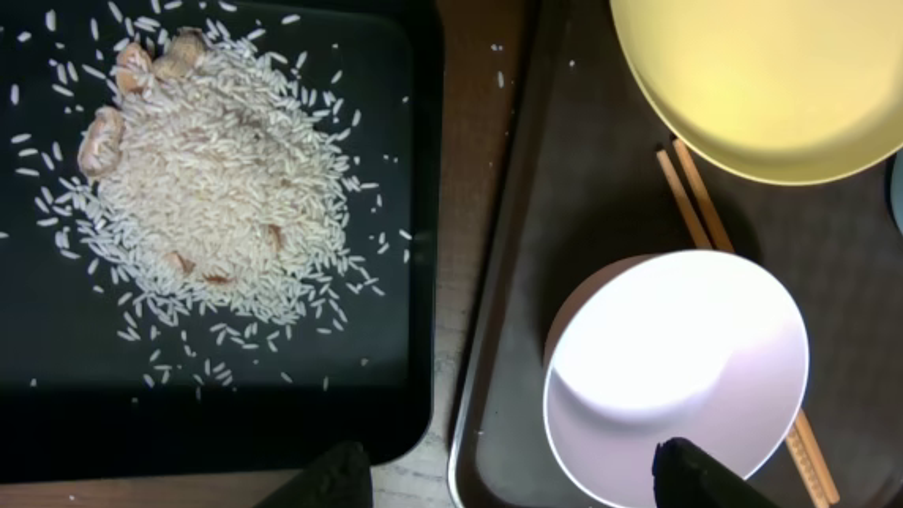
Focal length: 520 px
the black tray near (x=103, y=426) horizontal side vs hand ... Left.
jaw tip to the white bowl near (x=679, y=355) distance ... 18.7 centimeters.
end effector to the black tray near (x=103, y=426) axial ... 9.4 centimeters.
